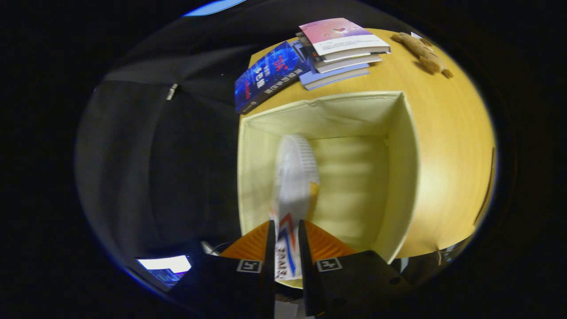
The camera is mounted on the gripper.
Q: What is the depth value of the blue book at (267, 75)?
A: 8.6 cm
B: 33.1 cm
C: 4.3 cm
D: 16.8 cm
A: B
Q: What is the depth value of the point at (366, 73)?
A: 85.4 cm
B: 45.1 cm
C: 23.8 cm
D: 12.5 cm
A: C
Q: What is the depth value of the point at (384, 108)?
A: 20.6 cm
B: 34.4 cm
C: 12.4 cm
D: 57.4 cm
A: C
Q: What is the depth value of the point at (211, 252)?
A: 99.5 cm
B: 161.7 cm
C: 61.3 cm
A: C
